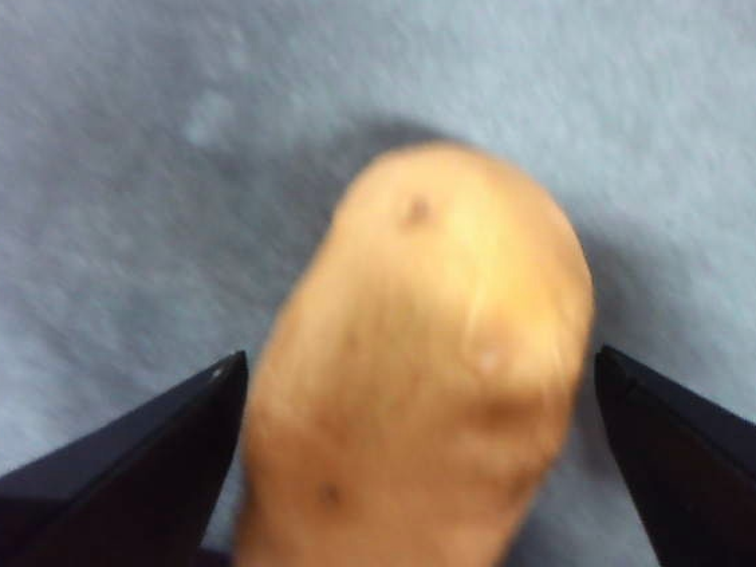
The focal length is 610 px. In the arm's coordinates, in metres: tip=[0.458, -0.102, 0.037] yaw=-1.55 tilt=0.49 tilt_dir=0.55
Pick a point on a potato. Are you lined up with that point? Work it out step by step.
Potato: pixel (413, 393)
Spot straight below the gripper: (421, 369)
Gap right in the image ≈ 0.007 m
Gap up in the image ≈ 0.001 m
Image right, in the arm's axes = (cos(yaw), sin(yaw)) = (cos(-1.55), sin(-1.55)) = (0.021, -1.000)
Image up, in the arm's axes = (-sin(yaw), cos(yaw)) = (1.000, 0.021)
Move = gap right × image right + gap up × image up = 0.007 × (0.021, -1.000) + 0.001 × (1.000, 0.021) = (0.001, -0.007) m
Target = tip + move = (0.458, -0.102) + (0.001, -0.007) = (0.459, -0.109) m
Length of the move = √(0.001² + (-0.007)²) = 0.007 m
Lined up (within 0.02 m)? 0.007 < 0.02, so yes
